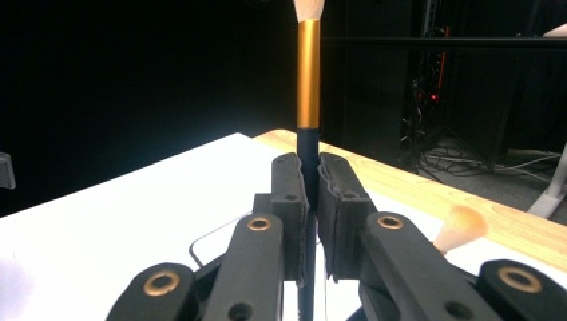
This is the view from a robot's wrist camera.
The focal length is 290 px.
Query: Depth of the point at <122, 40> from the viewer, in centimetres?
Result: 71.0 centimetres
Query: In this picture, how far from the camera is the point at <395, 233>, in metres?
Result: 0.064 metres
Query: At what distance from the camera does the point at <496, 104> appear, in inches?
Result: 54.3 inches
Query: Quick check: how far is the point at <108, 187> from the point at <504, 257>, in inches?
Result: 18.9 inches
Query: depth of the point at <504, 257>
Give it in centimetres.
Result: 25.4 centimetres
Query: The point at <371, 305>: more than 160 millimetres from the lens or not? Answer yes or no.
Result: no
